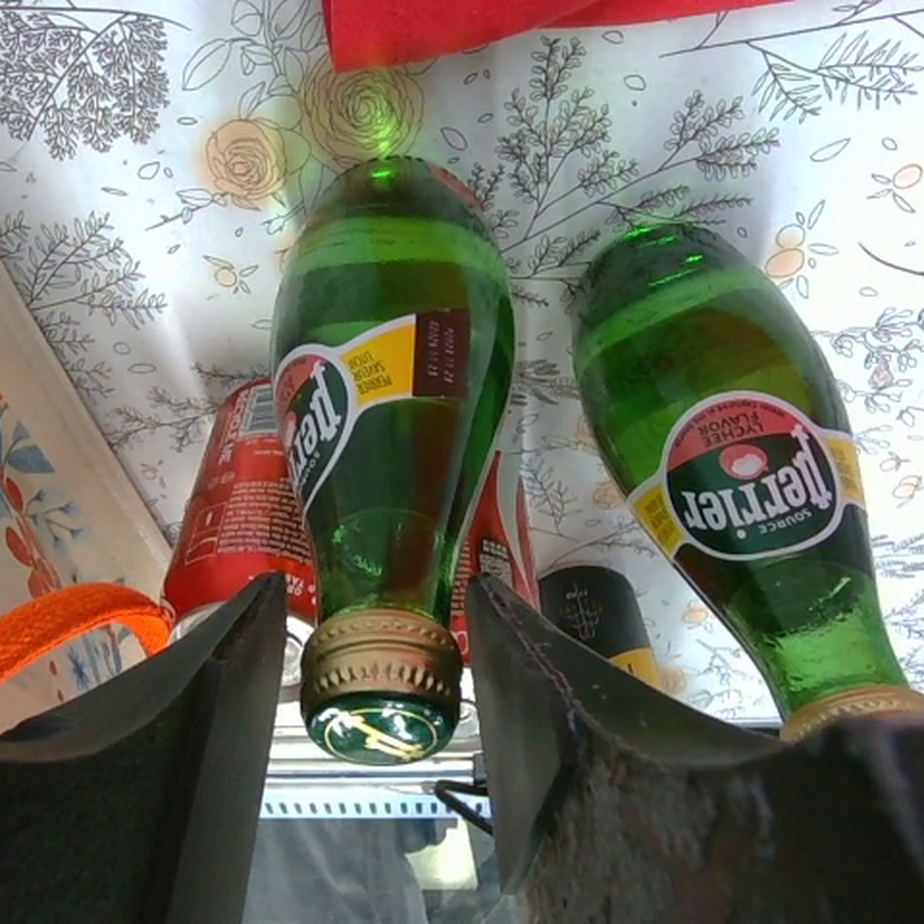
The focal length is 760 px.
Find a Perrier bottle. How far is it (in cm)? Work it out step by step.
Position in the image: (395, 337)
Edges: (289, 461), (486, 461)
Apparent size = 486 - 289 = 197 px
True size ≈ 4.4 cm
Distance from the camera = focal length * true size / apparent size = 760 * 4.4 / 197 = 17.0 cm
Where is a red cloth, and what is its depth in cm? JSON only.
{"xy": [374, 33], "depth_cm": 20.7}
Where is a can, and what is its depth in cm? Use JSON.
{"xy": [241, 530], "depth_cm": 23.6}
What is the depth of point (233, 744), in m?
0.087
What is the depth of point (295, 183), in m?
0.254
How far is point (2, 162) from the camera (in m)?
0.251
